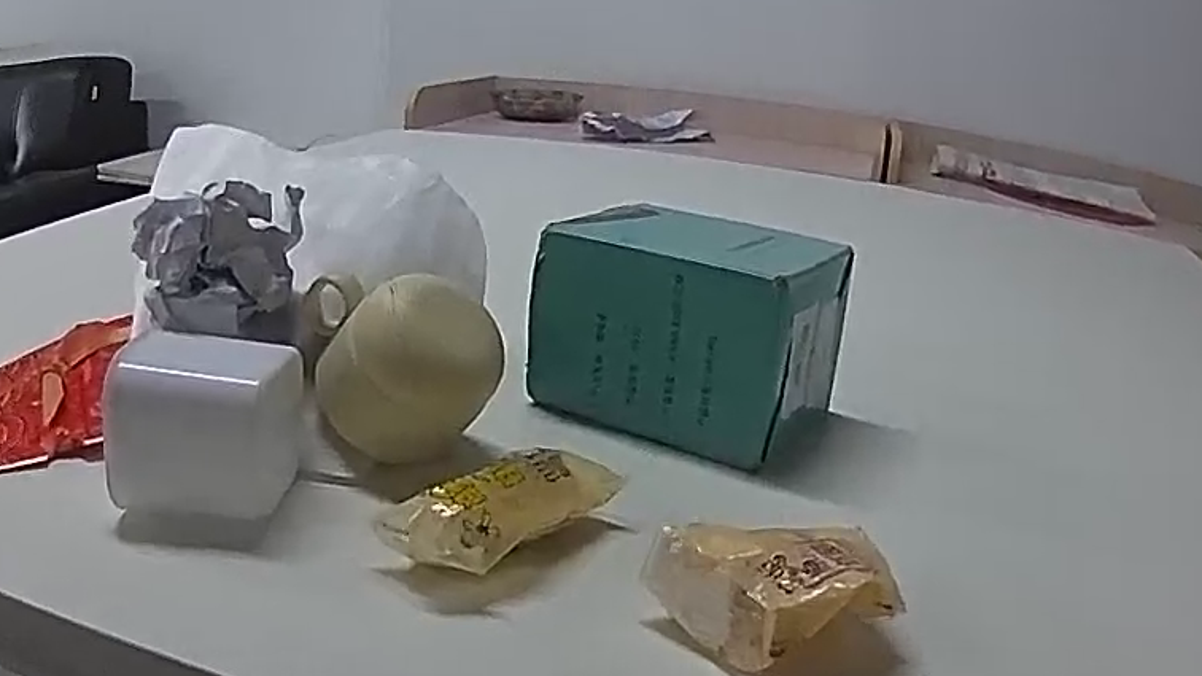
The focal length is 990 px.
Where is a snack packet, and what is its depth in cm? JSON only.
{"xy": [773, 589], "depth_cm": 24.4}
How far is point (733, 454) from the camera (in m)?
0.37
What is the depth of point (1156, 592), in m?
0.30
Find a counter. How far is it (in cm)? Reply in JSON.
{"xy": [1120, 586], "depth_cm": 30.7}
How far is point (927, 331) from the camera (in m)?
0.58
